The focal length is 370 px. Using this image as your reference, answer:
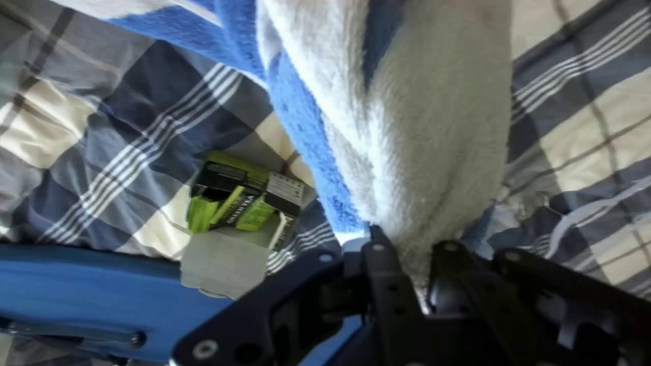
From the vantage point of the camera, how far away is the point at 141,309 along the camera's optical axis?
0.71 meters

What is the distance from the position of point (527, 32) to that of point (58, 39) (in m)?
0.48

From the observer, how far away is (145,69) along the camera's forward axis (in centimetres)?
40.6

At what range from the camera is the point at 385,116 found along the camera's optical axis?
13.2 cm

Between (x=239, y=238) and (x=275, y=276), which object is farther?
(x=239, y=238)

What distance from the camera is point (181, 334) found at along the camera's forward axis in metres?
0.79

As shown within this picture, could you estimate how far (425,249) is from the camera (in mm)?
135

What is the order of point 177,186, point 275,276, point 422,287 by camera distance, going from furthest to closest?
point 177,186 → point 422,287 → point 275,276

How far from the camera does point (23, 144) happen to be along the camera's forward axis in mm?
458

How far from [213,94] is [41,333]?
2.082 ft

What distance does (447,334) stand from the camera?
0.291ft

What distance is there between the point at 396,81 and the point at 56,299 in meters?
0.78

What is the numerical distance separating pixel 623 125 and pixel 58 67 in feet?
2.25

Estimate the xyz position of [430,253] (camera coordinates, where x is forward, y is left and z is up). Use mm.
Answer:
(134, -37, -25)

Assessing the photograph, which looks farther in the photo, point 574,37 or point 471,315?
point 574,37

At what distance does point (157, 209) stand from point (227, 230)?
0.13 m

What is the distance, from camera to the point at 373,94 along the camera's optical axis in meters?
0.13

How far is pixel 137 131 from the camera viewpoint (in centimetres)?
45.2

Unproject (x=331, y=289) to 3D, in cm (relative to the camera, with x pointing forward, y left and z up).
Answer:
(11.8, -0.1, -3.3)

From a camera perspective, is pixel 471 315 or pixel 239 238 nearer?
pixel 471 315

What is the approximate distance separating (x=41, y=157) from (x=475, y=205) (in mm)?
542

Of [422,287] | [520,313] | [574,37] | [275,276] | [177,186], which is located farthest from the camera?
[177,186]

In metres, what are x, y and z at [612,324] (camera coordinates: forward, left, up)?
(0.095, -0.073, -0.036)
